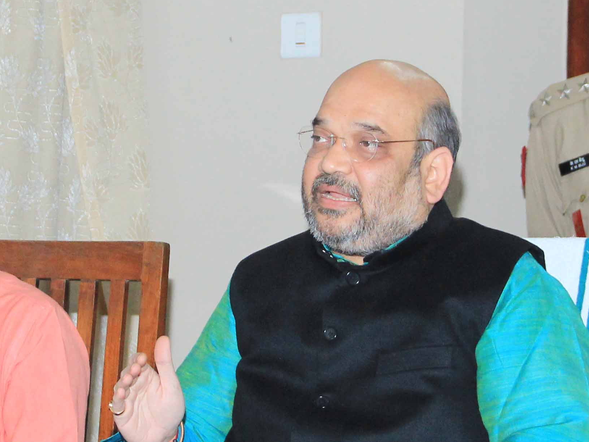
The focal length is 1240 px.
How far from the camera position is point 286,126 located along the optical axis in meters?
3.28

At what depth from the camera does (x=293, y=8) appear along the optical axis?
3275mm

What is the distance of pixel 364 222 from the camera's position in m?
1.94

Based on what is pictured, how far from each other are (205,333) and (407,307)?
0.39 metres

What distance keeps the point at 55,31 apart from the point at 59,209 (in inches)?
20.1

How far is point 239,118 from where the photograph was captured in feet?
11.0

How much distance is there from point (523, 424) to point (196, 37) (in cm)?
193

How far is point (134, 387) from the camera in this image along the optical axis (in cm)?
166

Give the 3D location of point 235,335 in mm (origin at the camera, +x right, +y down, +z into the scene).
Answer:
(-98, 190, 2059)

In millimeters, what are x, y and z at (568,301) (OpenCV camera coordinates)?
(421, 124, 1923)

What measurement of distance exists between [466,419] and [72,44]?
2.01 metres

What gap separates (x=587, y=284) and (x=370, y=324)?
39cm

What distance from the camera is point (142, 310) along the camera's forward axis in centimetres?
209

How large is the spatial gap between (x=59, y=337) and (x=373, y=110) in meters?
0.65

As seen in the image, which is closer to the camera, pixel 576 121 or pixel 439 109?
pixel 439 109

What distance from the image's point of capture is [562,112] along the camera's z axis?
3.00m

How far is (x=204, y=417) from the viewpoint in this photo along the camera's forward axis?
6.62ft

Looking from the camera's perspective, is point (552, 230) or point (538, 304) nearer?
point (538, 304)

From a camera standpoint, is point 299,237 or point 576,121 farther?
point 576,121

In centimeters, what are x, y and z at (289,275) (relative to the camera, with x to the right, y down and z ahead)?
(-1, 9, 204)

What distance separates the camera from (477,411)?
1.86 meters
